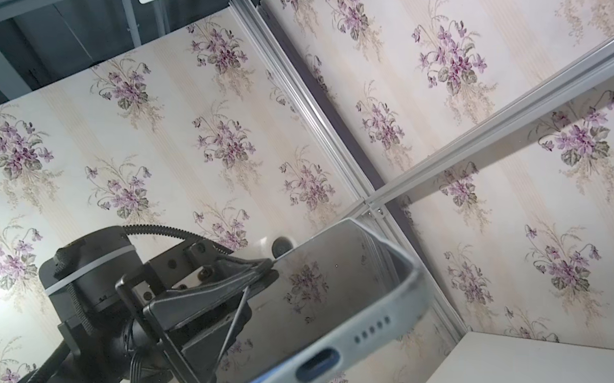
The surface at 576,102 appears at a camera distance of 457 mm.
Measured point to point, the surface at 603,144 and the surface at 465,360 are 477 mm apart.
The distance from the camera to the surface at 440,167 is 591 mm.
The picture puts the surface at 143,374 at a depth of 265 mm.
